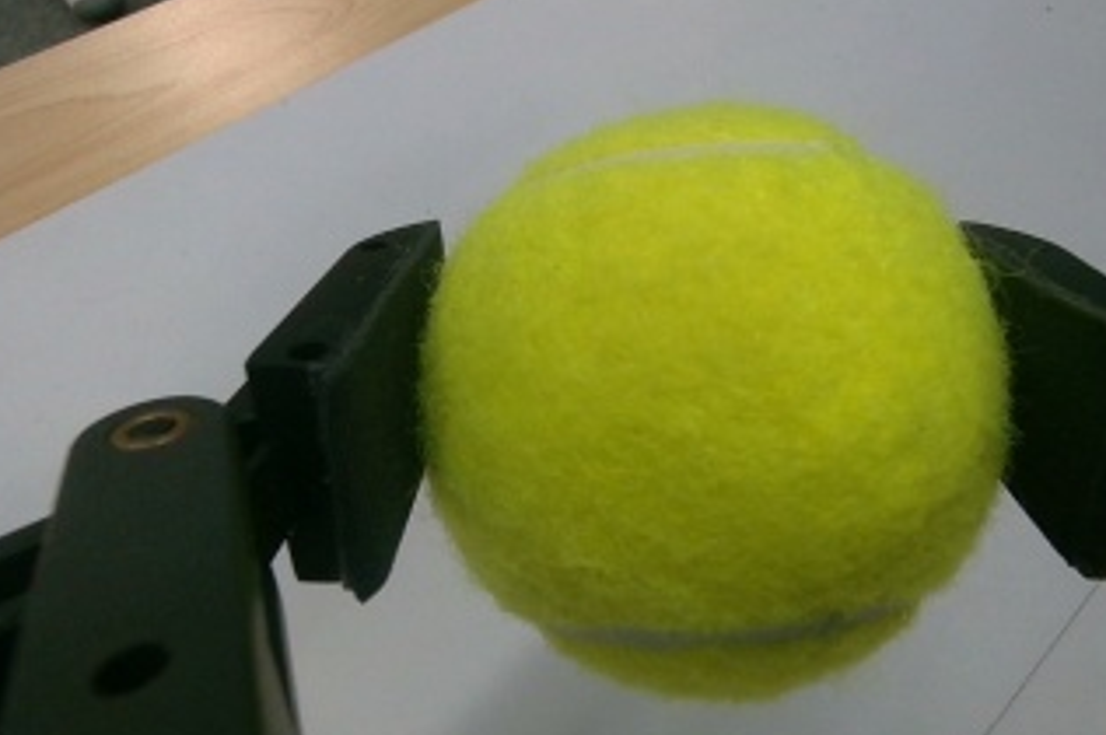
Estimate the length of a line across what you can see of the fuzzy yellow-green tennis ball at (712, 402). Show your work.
Physical size ≈ 6.7 cm
Edges: (425, 402), (1006, 402)
Size in the image = 1006 − 425 = 581 px
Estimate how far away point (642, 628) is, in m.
0.079
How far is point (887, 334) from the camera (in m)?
0.077
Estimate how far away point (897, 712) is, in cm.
19.5
